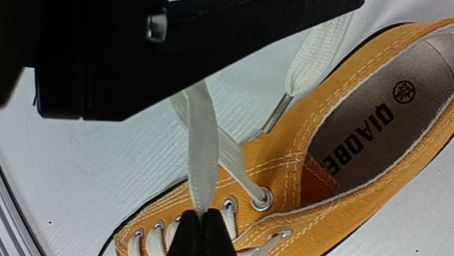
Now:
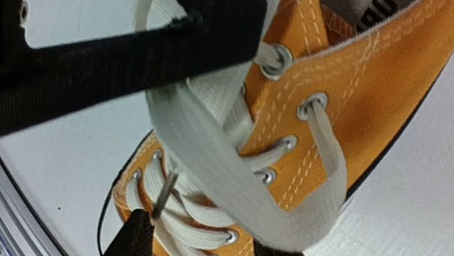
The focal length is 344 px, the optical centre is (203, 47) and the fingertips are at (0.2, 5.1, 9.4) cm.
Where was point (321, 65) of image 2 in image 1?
[290, 218]
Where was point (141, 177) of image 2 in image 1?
[143, 237]
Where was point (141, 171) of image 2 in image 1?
[143, 232]
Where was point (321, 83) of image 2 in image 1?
[289, 226]
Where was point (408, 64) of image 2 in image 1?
[353, 213]
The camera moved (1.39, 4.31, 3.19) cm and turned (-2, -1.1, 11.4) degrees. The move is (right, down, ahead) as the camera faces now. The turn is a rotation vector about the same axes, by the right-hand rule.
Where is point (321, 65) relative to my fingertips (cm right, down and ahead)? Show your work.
Match in image 1: (290, 218)
Lens distortion: too large to triangulate
Depth by eye ~ 8.8 cm
Right of the camera ~ 3.2 cm
Down from the camera ~ 0.5 cm
Offset = (right, down, depth) - fingertips = (3.2, 0.5, 8.8) - (0.2, 5.1, 9.4) = (3.0, -4.6, -0.6) cm
Between the fingers? no
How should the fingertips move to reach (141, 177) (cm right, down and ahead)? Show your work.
Match in image 1: (143, 237)
Lens distortion: too large to triangulate
Depth by eye ~ 13.0 cm
Right of the camera ~ -2.5 cm
Down from the camera ~ 5.2 cm
Offset = (right, down, depth) - fingertips = (-2.5, 5.2, 13.0) - (0.2, 5.1, 9.4) = (-2.7, 0.1, 3.6) cm
Between the fingers? no
